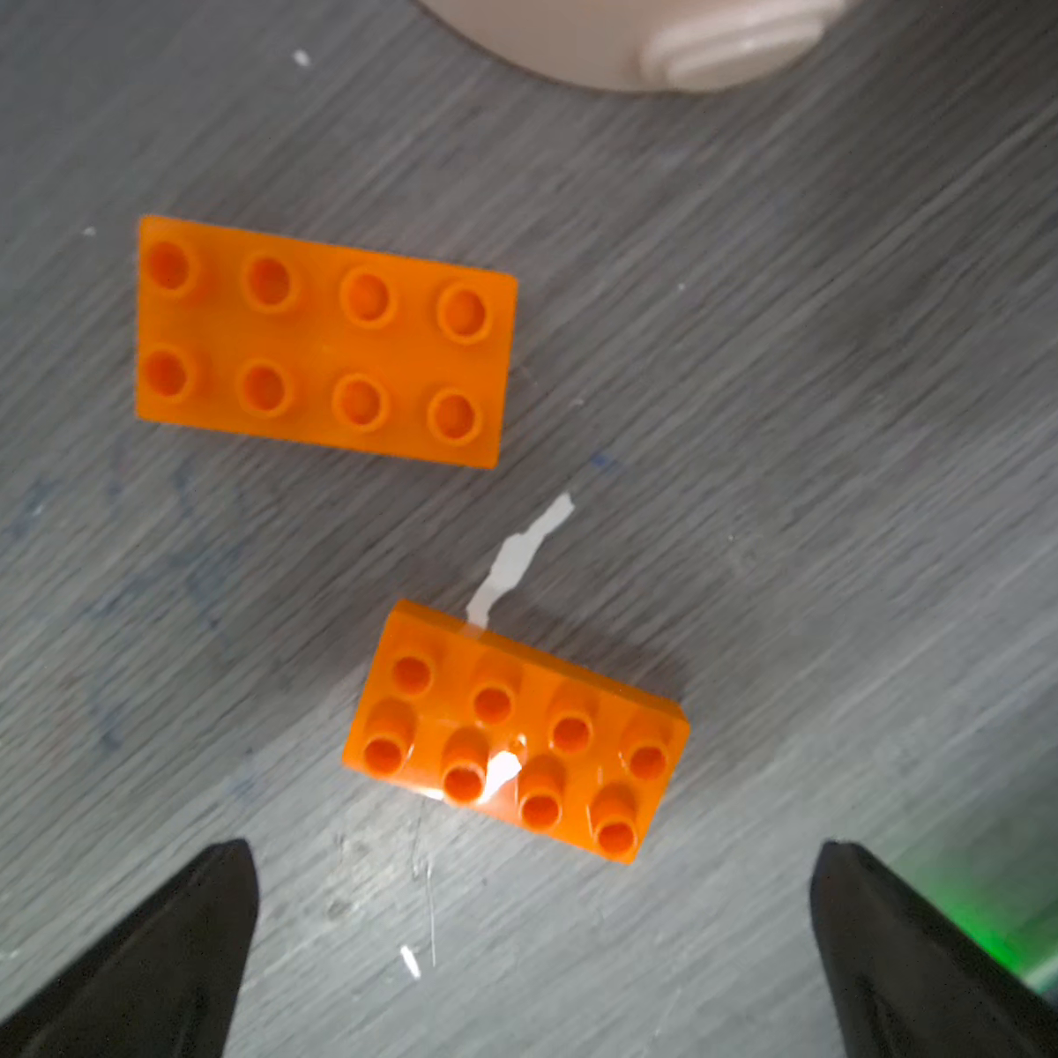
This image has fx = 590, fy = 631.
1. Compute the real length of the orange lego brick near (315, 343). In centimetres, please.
6.1 centimetres
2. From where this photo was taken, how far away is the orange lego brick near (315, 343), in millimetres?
97 millimetres
